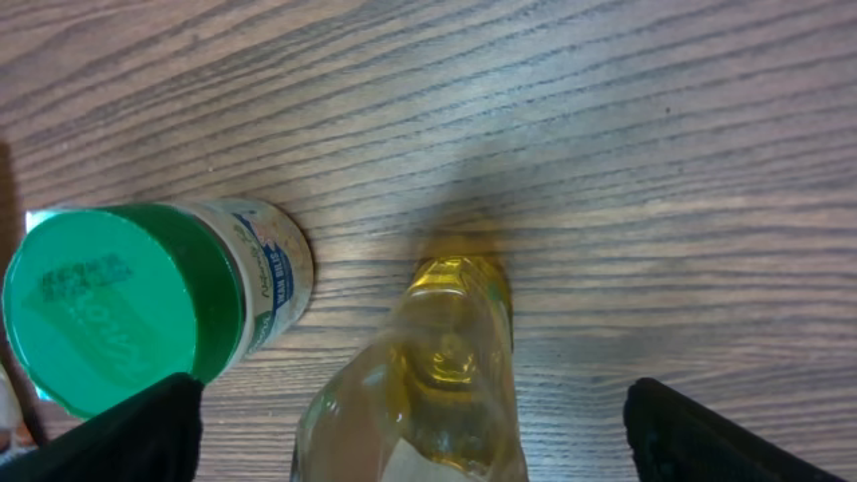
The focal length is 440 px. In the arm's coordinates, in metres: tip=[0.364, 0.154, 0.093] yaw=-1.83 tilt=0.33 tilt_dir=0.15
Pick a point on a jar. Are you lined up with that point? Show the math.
Jar: pixel (156, 288)
Going straight down, the gripper lands at: (455, 289)
Error right in the image ≈ -0.080 m
Error up in the image ≈ 0.016 m
Image right, in the arm's axes = (cos(yaw), sin(yaw)) = (cos(-1.83), sin(-1.83)) = (-0.256, -0.967)
Image up, in the arm's axes = (-sin(yaw), cos(yaw)) = (0.967, -0.256)
Move = error right × image right + error up × image up = -0.080 × (-0.256, -0.967) + 0.016 × (0.967, -0.256) = (0.036, 0.073) m
Target = tip + move = (0.364, 0.154) + (0.036, 0.073) = (0.400, 0.227) m
Distance to move = √(0.036² + 0.073²) = 0.081 m
Lined up (within 0.02 m)? 0.081 ≥ 0.02, so no
